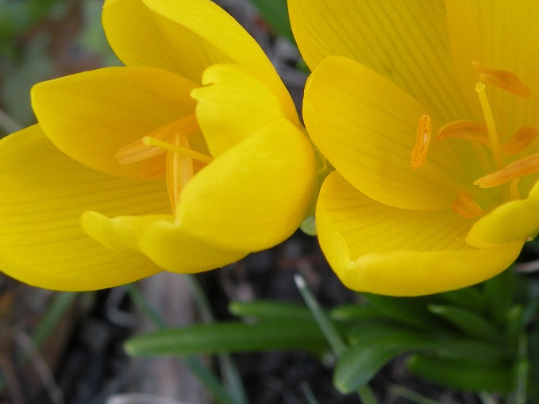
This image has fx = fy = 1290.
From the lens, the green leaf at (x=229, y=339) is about 19cm away.
